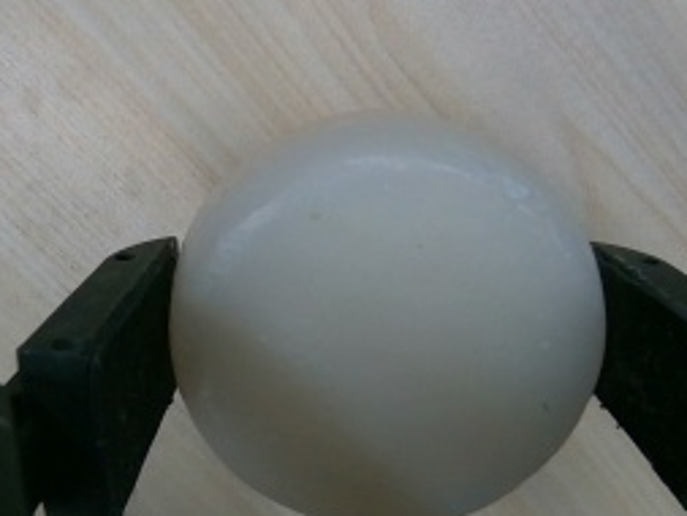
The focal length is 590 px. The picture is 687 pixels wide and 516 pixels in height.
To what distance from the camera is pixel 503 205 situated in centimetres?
7.7

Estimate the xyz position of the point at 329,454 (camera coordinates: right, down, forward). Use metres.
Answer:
(-0.002, 0.027, 0.083)

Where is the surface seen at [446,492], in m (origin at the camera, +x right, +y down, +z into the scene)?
(0.015, 0.033, 0.085)

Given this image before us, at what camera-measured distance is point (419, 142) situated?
0.254 ft

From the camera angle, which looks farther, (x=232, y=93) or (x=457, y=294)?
(x=232, y=93)

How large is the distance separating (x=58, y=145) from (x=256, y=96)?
0.05 metres

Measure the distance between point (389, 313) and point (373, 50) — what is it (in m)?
0.08

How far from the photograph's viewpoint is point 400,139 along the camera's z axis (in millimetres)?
77

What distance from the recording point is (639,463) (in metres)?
0.16

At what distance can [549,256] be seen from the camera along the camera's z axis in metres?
0.08

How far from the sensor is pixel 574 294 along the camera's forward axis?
8.1 cm

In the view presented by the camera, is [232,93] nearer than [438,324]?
No

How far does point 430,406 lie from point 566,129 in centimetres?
8.9

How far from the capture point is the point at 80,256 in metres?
0.14

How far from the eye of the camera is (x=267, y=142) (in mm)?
138

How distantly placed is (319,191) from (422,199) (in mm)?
13

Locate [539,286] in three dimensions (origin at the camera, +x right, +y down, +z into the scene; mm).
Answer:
(26, 4, 78)

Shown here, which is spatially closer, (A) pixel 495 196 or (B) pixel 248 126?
(A) pixel 495 196

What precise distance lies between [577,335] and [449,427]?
2.2cm

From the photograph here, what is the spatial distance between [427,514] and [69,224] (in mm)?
104

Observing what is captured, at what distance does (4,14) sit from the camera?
5.04 inches
